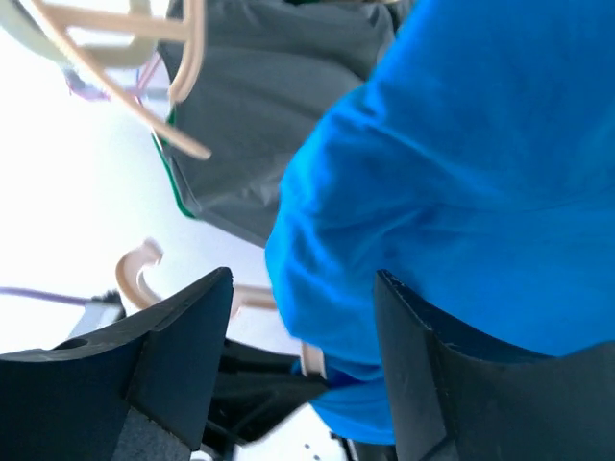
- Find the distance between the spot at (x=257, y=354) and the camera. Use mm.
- I'd estimate 291 mm.
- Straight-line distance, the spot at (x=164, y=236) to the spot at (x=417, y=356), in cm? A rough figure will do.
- About 73 cm.
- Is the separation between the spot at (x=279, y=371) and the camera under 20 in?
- Yes.
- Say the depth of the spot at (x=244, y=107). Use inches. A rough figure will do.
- About 26 in.
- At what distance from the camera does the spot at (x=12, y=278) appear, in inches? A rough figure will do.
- It's about 26 in away.
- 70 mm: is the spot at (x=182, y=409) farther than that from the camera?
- Yes.
